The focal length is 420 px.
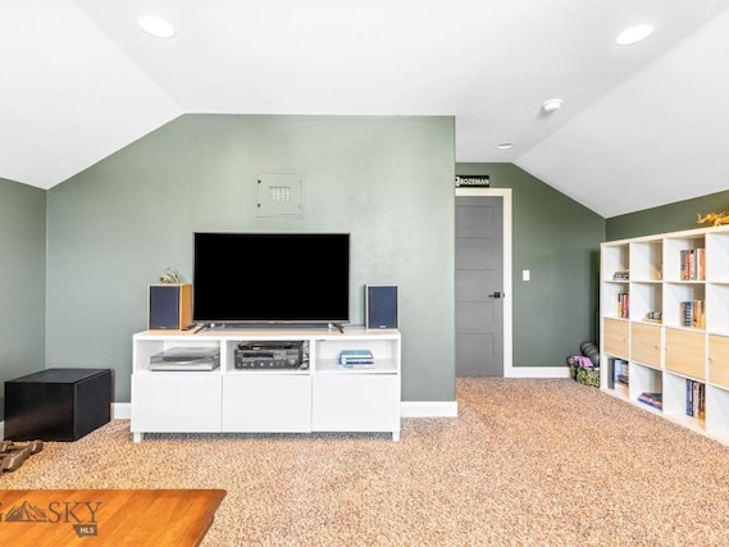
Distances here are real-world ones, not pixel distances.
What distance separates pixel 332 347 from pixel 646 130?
275 centimetres

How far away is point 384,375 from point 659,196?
2881mm

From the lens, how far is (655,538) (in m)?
1.70

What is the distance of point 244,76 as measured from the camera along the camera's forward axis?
2.61 meters

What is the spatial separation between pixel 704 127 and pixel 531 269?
206cm

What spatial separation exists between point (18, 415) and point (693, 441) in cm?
429

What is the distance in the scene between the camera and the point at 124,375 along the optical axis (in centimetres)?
309

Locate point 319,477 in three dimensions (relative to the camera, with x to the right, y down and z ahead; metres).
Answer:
(-0.24, 1.08, 2.19)

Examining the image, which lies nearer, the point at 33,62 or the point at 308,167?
the point at 33,62

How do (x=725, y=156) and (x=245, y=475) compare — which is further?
(x=725, y=156)

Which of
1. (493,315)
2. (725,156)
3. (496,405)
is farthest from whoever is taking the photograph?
(493,315)

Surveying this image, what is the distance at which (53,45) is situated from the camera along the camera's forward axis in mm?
2041

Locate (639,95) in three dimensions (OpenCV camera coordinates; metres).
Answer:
(1.78, -1.15, 2.73)

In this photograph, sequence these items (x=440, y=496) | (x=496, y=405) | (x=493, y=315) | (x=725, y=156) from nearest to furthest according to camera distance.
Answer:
(x=440, y=496) < (x=725, y=156) < (x=496, y=405) < (x=493, y=315)

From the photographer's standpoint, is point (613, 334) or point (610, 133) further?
point (613, 334)

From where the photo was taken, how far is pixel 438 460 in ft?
7.91

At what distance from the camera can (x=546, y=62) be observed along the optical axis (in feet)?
8.04

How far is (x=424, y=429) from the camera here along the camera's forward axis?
9.51 feet

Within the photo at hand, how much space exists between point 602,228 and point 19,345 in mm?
5308

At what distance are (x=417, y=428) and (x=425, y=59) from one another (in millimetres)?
2381

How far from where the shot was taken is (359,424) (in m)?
2.68

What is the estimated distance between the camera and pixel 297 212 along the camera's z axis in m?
3.17

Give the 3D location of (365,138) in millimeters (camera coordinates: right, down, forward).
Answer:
(8, -1034, 3198)
